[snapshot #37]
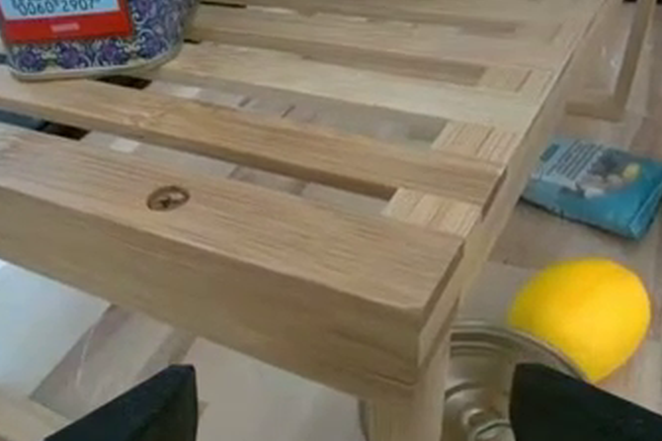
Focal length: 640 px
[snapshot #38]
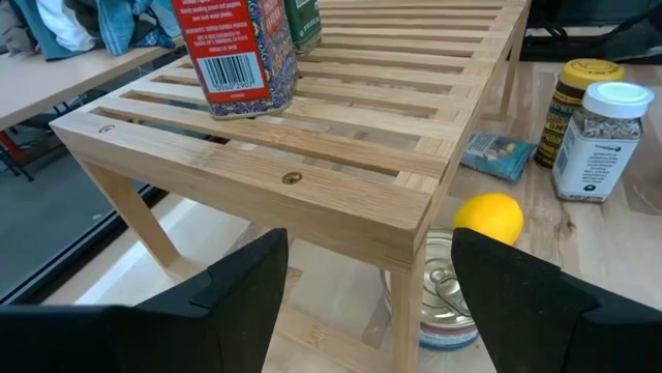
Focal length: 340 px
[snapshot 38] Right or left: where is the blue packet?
right
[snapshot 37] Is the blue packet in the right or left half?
right
